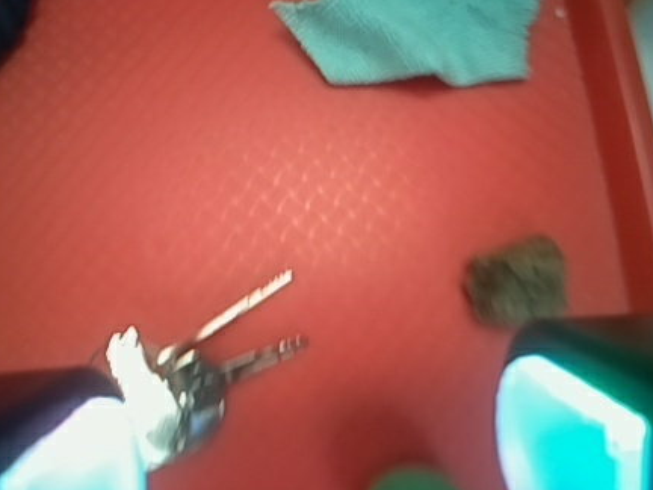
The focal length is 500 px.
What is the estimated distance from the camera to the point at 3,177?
21.0 centimetres

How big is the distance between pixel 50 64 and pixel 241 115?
9.2 centimetres

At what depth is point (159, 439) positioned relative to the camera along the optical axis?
0.194m

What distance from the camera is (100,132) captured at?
21.1 cm

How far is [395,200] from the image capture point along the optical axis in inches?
8.09

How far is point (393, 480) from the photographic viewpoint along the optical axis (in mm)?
178

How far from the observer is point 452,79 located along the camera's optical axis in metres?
0.199

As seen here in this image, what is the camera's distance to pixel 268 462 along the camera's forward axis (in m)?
0.198

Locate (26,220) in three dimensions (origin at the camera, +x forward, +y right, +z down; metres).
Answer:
(0.208, -0.129, -0.010)

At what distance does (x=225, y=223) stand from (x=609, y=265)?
0.159 meters

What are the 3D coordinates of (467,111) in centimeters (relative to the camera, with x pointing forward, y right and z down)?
(20.8, 6.0, -5.6)

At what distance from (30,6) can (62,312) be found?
142mm

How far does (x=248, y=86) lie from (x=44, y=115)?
9.2cm

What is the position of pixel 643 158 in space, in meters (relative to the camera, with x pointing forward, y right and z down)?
(0.191, 0.125, -0.034)

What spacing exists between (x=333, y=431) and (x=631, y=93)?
180 millimetres

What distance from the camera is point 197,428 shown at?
194mm

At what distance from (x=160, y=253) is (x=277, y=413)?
80mm

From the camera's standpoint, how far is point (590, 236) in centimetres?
20.3
